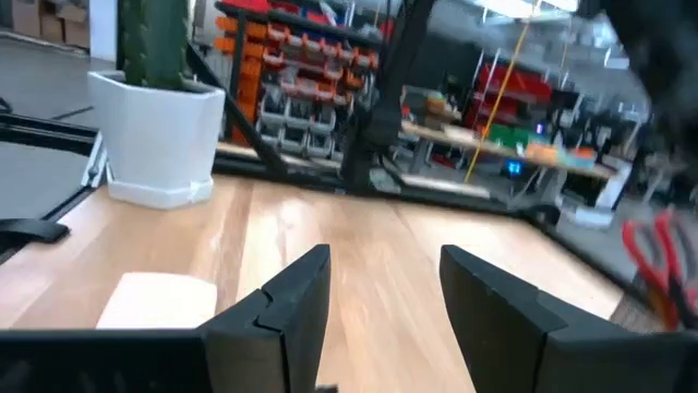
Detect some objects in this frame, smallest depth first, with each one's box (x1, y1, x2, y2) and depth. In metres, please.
1. red scissors: [622, 211, 698, 331]; 0.300 m
2. wooden workbench: [0, 177, 621, 393]; 0.322 m
3. green cactus: [120, 0, 189, 91]; 0.369 m
4. white hexagonal pot: [88, 71, 225, 209]; 0.389 m
5. gray plastic bin: [260, 92, 289, 126]; 2.083 m
6. gray plastic bin: [255, 119, 284, 147]; 2.128 m
7. gray plastic bin: [285, 97, 312, 129]; 2.134 m
8. gray plastic bin: [280, 127, 309, 154]; 2.152 m
9. wooden workbench: [402, 121, 615, 180]; 2.403 m
10. cardboard box: [40, 14, 64, 43]; 4.803 m
11. cardboard box: [64, 20, 91, 49]; 4.866 m

